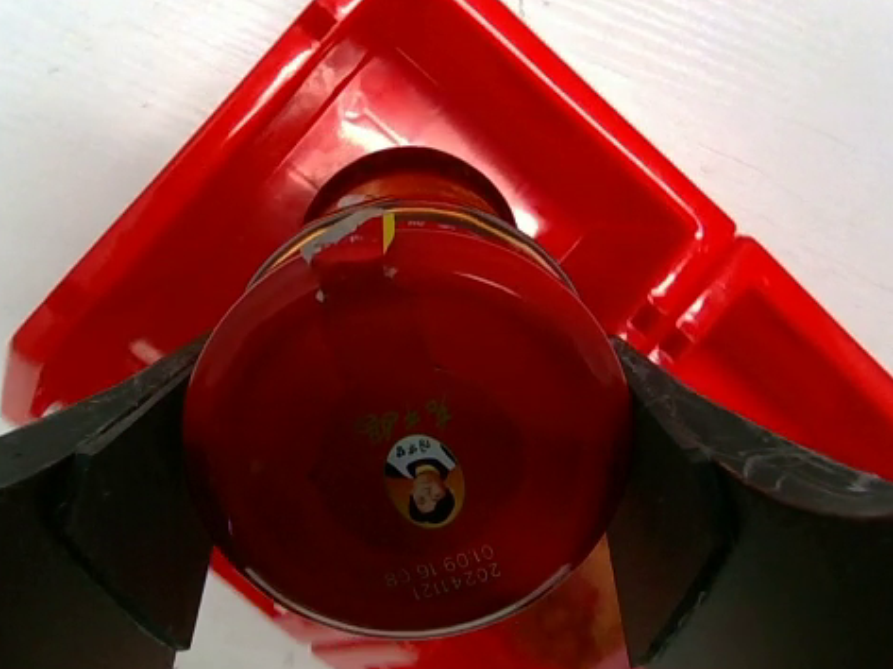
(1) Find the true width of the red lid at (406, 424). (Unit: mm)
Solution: 62 mm
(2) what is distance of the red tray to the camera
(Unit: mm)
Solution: 232 mm
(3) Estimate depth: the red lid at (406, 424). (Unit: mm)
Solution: 102 mm
